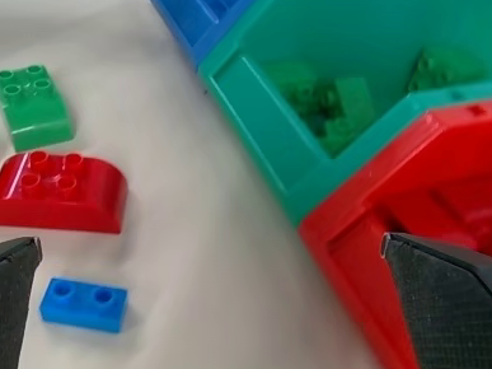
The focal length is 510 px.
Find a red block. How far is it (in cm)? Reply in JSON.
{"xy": [43, 191], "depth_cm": 22.0}
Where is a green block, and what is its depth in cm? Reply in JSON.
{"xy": [33, 104], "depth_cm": 27.1}
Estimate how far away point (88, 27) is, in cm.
36.5
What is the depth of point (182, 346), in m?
0.190
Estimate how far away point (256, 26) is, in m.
0.251
